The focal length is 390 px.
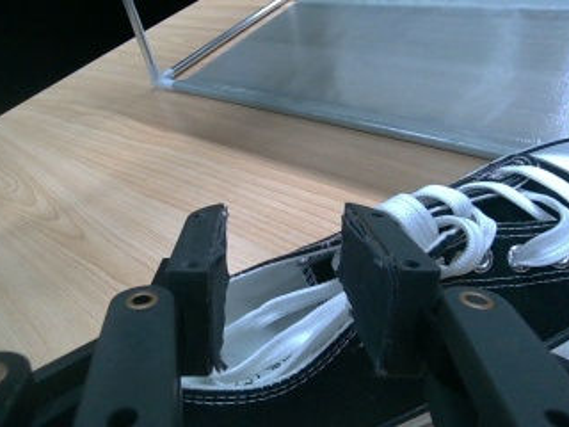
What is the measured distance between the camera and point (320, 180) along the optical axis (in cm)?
27.2

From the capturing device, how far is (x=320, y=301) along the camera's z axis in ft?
0.485

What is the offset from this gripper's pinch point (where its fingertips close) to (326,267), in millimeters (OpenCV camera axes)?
(17, 13, 44)

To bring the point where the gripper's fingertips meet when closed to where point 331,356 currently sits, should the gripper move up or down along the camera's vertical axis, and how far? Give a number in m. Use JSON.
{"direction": "down", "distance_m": 0.036}

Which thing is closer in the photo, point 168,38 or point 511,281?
point 511,281

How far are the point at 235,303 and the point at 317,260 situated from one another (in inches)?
1.42

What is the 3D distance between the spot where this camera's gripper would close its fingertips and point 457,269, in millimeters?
60

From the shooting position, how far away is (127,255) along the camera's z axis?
25.1 centimetres

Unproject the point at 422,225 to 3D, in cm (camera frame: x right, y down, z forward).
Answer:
(4.3, 0.4, 12.5)

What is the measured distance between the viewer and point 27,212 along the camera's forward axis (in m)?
0.301

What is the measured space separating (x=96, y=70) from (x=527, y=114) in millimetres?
476

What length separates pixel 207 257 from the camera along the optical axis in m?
0.080

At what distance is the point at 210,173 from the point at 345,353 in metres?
0.211

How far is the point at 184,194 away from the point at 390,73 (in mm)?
214

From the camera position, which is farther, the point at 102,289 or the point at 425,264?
the point at 102,289

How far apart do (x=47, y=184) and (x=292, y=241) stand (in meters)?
0.236

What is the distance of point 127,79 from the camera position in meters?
0.450

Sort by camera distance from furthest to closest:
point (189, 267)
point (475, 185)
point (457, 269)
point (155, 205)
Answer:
1. point (155, 205)
2. point (475, 185)
3. point (457, 269)
4. point (189, 267)

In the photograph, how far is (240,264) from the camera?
0.760 ft

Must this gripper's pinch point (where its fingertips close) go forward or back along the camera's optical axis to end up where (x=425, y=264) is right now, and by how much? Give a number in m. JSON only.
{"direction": "back", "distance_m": 0.035}

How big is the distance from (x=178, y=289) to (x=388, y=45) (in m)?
0.385

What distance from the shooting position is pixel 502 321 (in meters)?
0.067

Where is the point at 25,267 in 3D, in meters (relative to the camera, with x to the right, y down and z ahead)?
(-0.184, 0.039, 0.257)

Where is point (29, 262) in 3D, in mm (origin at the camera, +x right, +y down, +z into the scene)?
(-183, 35, 261)

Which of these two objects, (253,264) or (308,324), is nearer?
(308,324)

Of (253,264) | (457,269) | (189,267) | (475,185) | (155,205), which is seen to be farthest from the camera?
(155,205)

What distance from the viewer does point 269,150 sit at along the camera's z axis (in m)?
0.307
